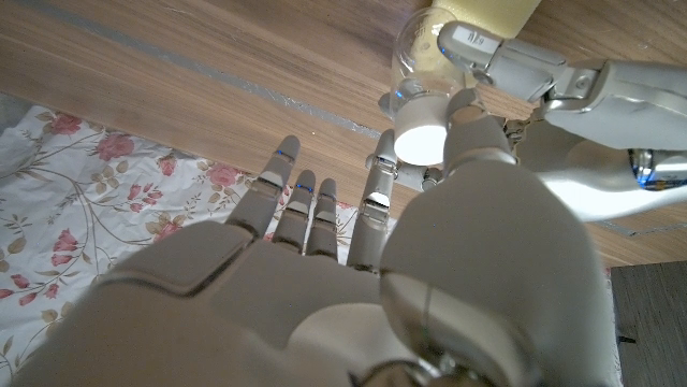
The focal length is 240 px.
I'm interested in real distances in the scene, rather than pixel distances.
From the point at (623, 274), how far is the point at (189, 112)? 89.5 inches
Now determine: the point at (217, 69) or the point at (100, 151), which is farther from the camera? the point at (100, 151)
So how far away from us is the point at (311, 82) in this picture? 11.7 inches
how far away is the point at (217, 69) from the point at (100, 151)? 14.4 inches
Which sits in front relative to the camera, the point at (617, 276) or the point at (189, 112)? the point at (189, 112)
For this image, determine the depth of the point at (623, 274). 57.2 inches
